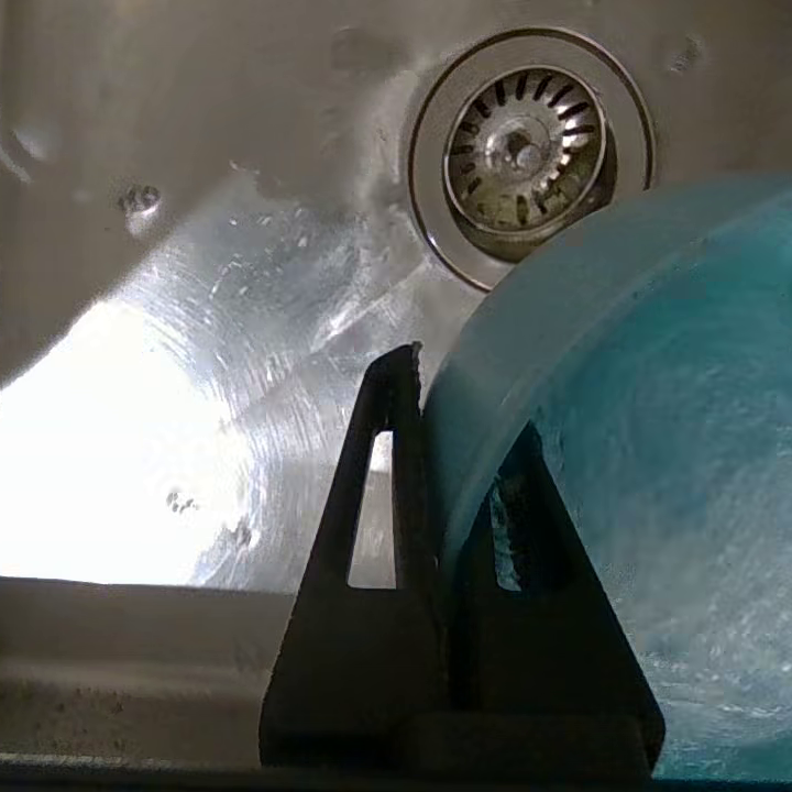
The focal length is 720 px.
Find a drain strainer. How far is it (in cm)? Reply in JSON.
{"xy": [532, 133], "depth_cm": 33.0}
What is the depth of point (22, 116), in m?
0.287
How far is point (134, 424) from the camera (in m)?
0.325
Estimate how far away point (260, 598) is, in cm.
35.5
